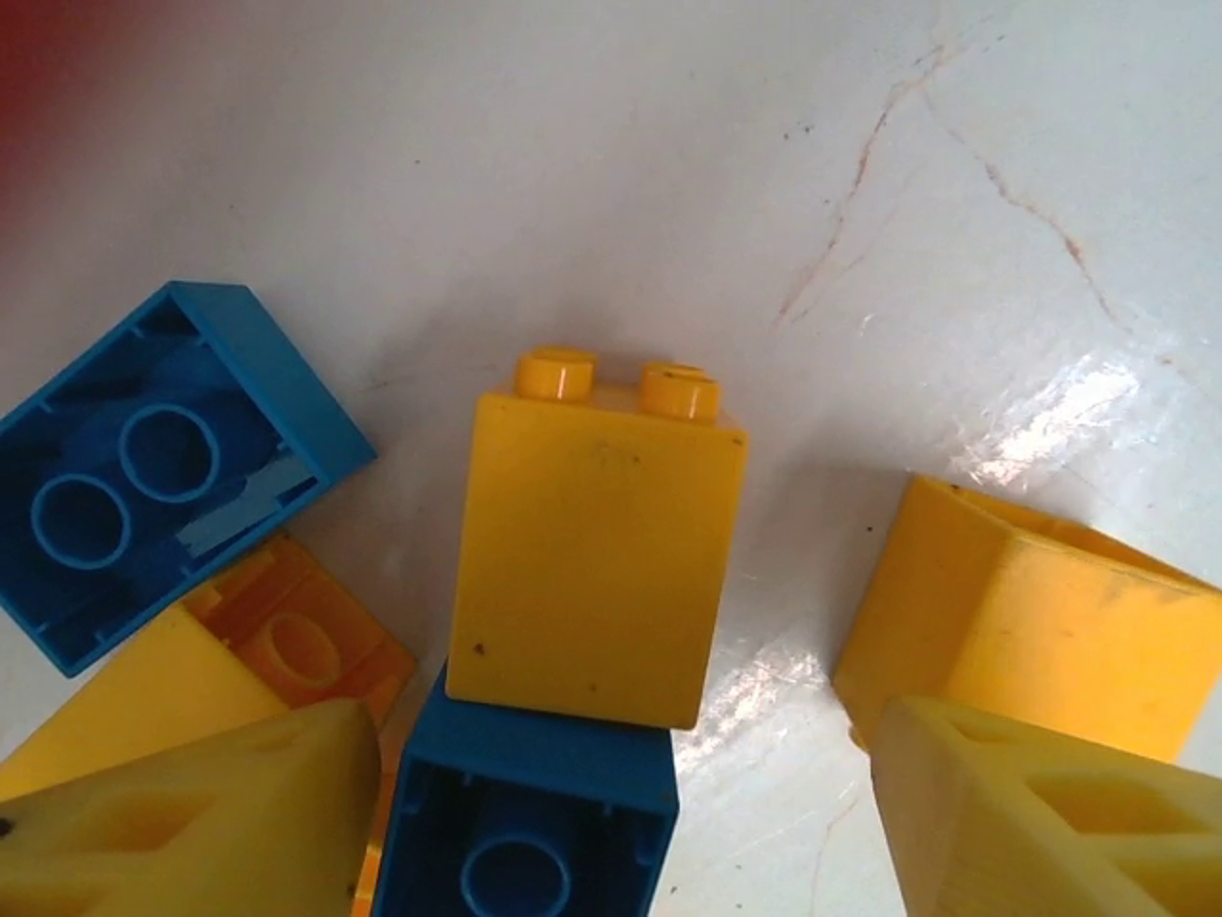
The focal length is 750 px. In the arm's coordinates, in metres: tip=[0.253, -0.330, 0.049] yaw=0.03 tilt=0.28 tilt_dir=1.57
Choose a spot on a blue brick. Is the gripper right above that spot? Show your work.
Blue brick: pixel (193, 430)
Spot straight below the gripper: (624, 737)
Gap right in the image ~ -0.060 m
Gap up in the image ~ 0.038 m
Image right, in the arm's axes = (cos(yaw), sin(yaw)) = (cos(0.03), sin(0.03)) = (1.000, 0.030)
Image up, in the arm's axes = (-sin(yaw), cos(yaw)) = (-0.030, 1.000)
Move = gap right * image right + gap up * image up = -0.060 * (1.000, 0.030) + 0.038 * (-0.030, 1.000) = (-0.061, 0.036) m
Goal = tip + move = (0.253, -0.330) + (-0.061, 0.036) = (0.192, -0.294) m
Length of the move = sqrt((-0.061)**2 + 0.036**2) = 0.071 m
Lined up (within 0.02 m)? 0.071 >= 0.02, so no
